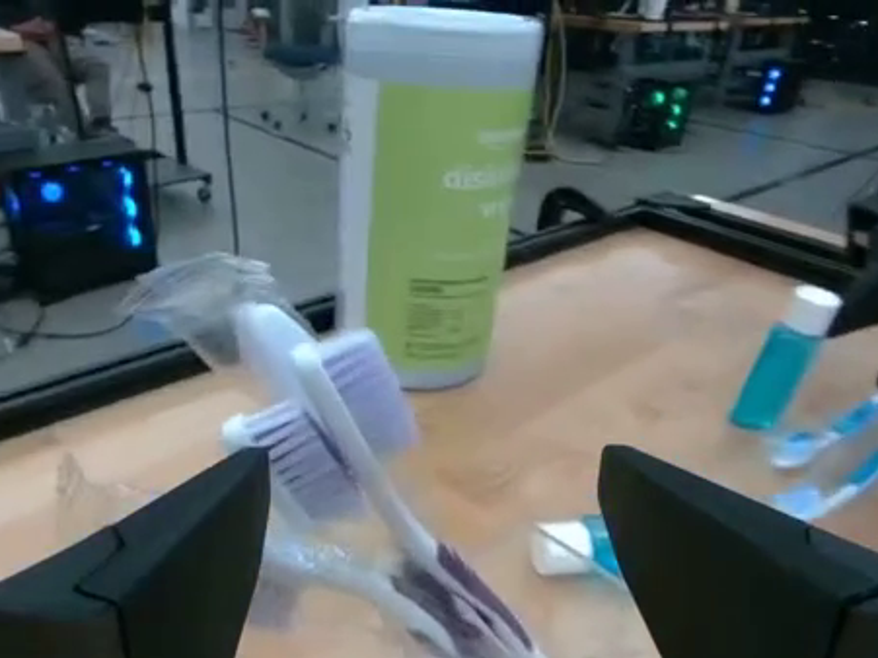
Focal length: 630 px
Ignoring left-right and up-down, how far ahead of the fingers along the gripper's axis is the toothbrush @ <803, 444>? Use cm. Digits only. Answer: 23.8
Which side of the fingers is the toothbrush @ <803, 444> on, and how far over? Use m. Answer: right 0.246
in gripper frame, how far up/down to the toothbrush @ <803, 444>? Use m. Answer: down 0.122
